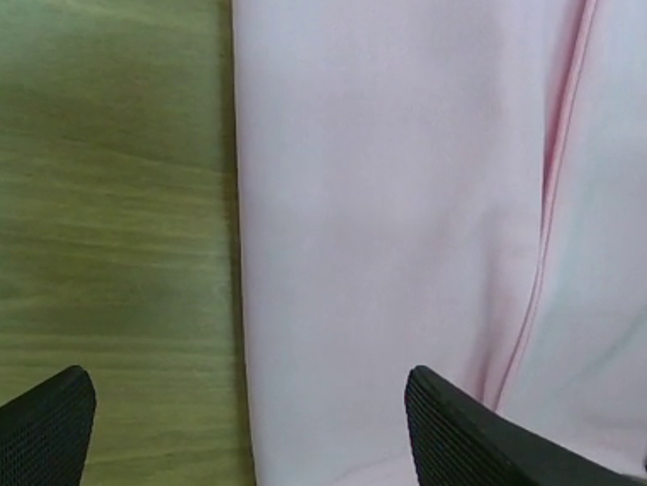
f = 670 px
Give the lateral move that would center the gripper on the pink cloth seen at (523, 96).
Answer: right: 9.2 centimeters
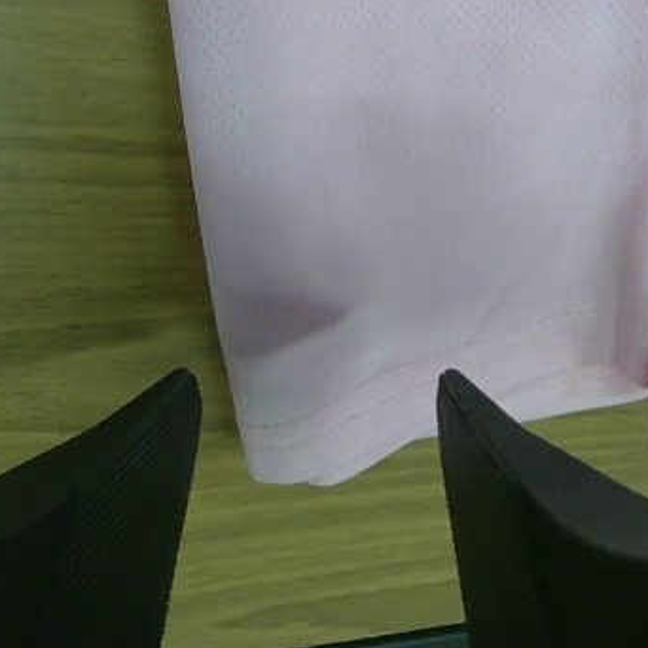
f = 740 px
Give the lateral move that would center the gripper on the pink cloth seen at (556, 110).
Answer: right: 5.3 centimeters
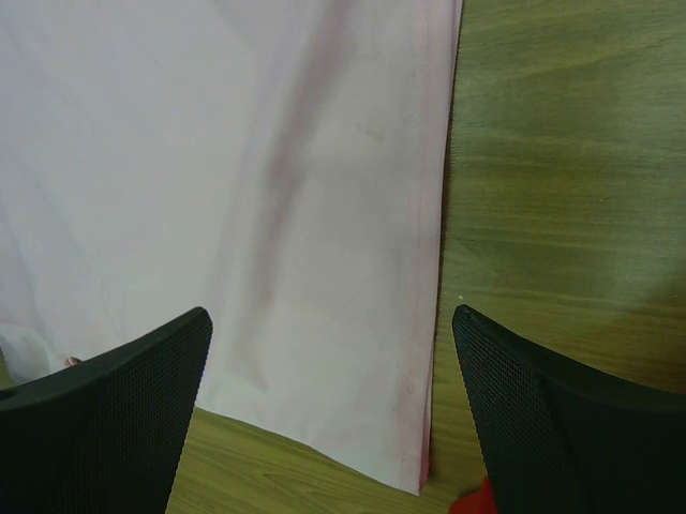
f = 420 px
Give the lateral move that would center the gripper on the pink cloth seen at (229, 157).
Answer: left: 6.3 centimeters
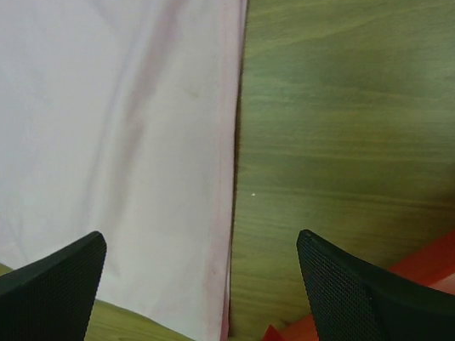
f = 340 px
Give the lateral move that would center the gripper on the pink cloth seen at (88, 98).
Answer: left: 10.5 centimeters
